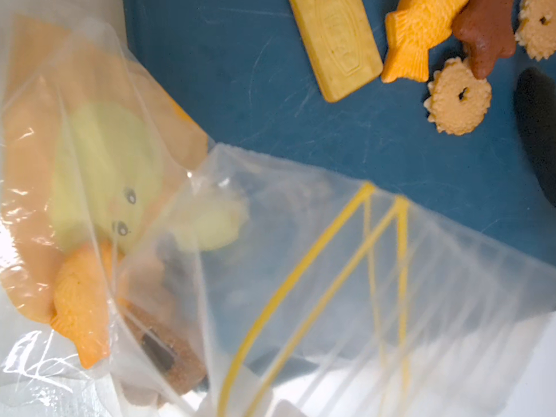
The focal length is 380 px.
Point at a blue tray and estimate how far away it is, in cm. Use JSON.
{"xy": [219, 16], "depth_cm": 18.1}
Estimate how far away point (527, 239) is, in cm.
27.8
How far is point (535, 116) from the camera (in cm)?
24.1
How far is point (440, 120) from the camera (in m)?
0.229
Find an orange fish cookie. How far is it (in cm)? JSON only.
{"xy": [78, 304], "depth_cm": 16.9}
